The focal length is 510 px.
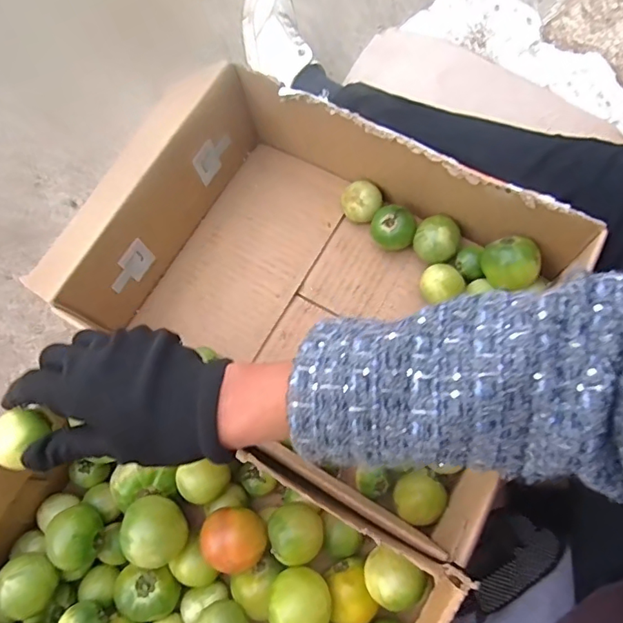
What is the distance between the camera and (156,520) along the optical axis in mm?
387

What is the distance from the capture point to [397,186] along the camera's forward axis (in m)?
0.496

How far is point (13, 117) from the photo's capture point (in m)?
0.691

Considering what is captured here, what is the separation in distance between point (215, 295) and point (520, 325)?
0.322 meters

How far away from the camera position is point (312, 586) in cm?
36.8

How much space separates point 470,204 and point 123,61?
1.788 ft

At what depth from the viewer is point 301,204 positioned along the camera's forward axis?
52.9 centimetres

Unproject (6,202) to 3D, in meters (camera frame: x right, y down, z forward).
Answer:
(-0.387, -0.139, 0.654)

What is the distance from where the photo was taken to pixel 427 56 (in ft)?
1.986

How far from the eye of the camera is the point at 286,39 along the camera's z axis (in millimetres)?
588

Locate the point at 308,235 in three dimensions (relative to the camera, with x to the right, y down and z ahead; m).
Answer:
(-0.003, -0.077, 0.522)

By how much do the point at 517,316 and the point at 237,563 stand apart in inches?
10.79

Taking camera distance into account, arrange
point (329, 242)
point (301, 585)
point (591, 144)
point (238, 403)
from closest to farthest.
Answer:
1. point (238, 403)
2. point (301, 585)
3. point (591, 144)
4. point (329, 242)

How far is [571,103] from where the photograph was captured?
0.559 metres

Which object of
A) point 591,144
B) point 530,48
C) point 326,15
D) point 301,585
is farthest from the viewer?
point 326,15

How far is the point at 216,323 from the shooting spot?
0.498 m

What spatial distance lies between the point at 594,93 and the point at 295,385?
519mm

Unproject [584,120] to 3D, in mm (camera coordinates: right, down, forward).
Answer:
(293, -205, 551)

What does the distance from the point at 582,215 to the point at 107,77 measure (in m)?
0.631

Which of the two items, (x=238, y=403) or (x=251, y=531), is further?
(x=251, y=531)

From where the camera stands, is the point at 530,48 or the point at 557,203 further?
the point at 530,48

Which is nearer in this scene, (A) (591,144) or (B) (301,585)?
(B) (301,585)

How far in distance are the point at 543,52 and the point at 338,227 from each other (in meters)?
0.335
